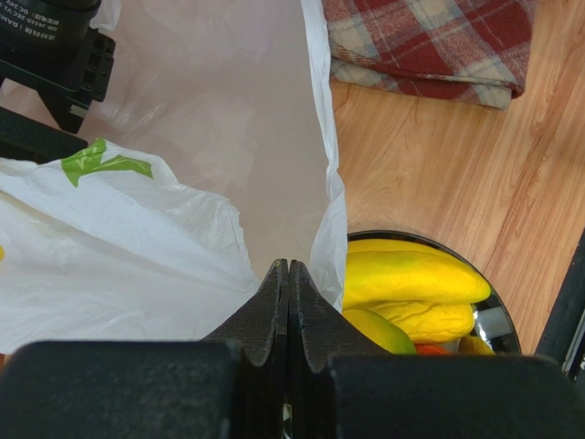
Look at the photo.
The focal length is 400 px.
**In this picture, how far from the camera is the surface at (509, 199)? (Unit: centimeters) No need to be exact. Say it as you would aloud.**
Thirty-six centimetres.

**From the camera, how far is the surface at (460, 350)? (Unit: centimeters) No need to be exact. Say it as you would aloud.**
Thirty-one centimetres.

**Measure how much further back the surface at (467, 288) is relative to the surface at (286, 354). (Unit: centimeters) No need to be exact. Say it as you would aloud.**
Nineteen centimetres.

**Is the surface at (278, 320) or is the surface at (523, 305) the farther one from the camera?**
The surface at (523, 305).

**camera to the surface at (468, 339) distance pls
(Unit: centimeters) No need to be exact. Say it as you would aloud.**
Thirty centimetres.

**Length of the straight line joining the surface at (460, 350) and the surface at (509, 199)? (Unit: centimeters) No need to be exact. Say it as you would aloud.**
Fifteen centimetres.

